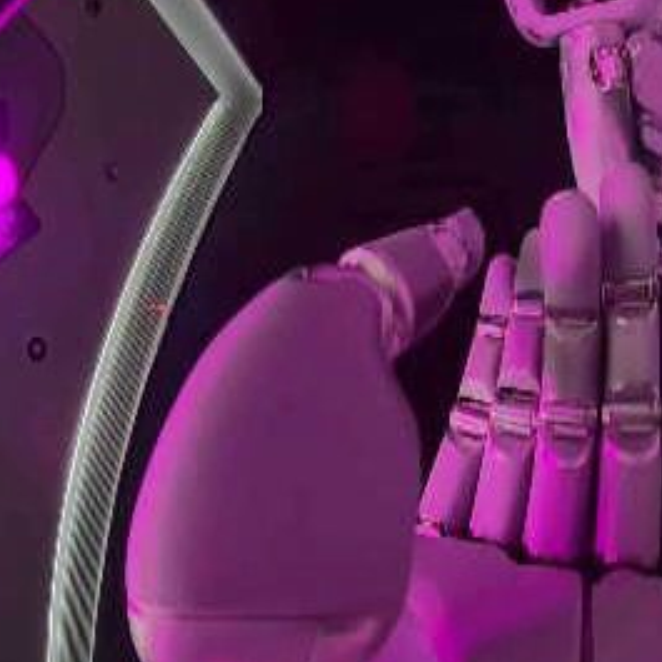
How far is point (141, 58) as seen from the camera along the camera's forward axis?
4.013 feet

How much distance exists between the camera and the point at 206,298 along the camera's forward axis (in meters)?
1.320

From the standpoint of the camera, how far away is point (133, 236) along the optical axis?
1.270m

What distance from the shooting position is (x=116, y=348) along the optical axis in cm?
117.7

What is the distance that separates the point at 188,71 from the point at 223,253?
2.596 ft

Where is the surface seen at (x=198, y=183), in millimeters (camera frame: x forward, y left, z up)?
(1508, 633, 542)

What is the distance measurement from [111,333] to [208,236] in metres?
0.554

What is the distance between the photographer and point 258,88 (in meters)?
1.775

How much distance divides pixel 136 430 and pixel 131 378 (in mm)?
160

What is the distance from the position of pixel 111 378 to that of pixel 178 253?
50.3cm

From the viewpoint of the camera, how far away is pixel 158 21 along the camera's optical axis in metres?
1.249

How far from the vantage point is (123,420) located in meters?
1.165

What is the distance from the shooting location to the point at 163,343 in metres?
1.355

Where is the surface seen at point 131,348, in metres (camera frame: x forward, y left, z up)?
(1.222, 0.777, -0.050)

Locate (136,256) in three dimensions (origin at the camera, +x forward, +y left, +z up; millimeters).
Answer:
(1277, 796, 238)

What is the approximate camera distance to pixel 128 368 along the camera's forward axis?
1205 mm
